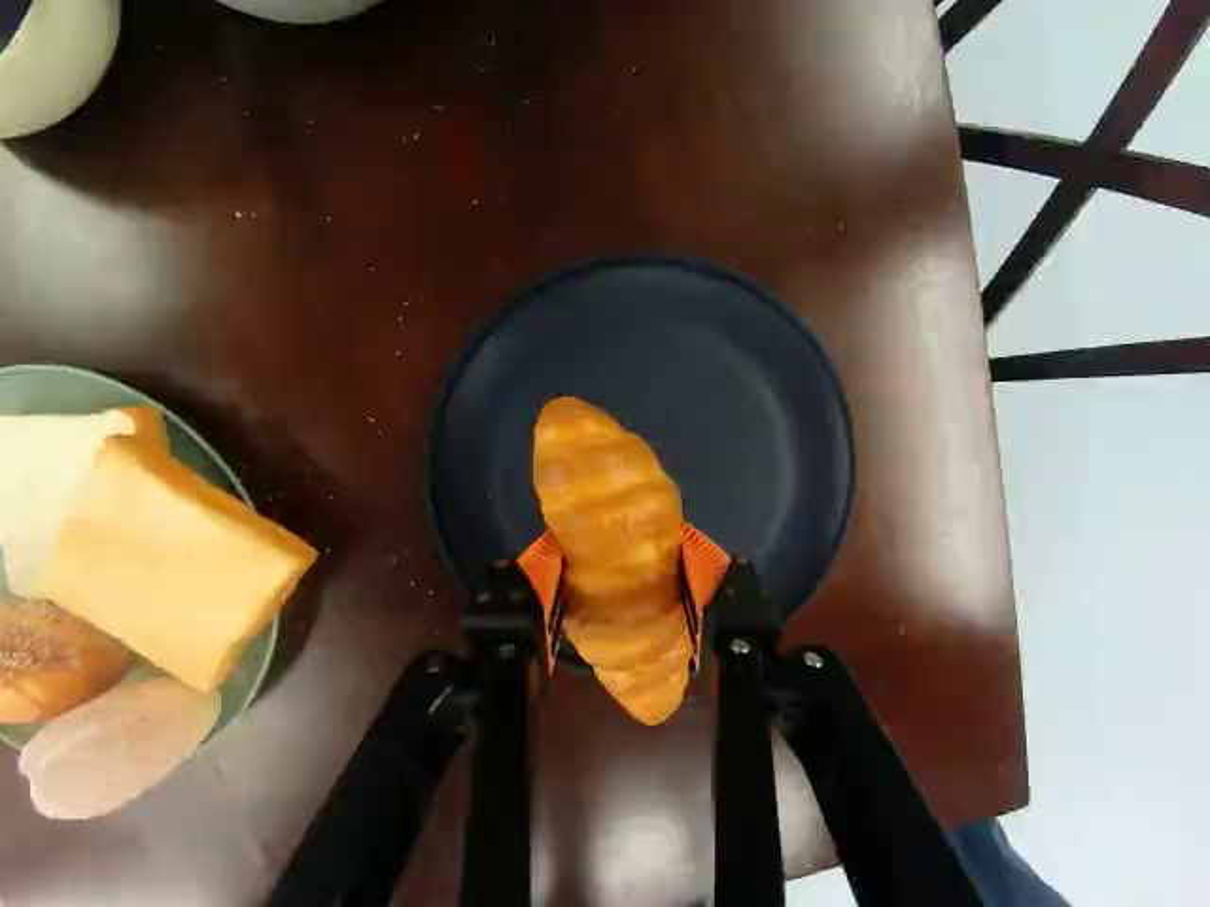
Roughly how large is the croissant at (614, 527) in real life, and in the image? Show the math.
Real span ~ 13.6 cm
Opposite edges: (589, 404), (655, 723)
Apparent span = sqrt((655 - 589)**2 + (723 - 404)**2) = 326 px
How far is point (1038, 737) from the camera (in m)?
1.181
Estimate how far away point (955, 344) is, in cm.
28.5
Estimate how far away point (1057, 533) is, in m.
1.095
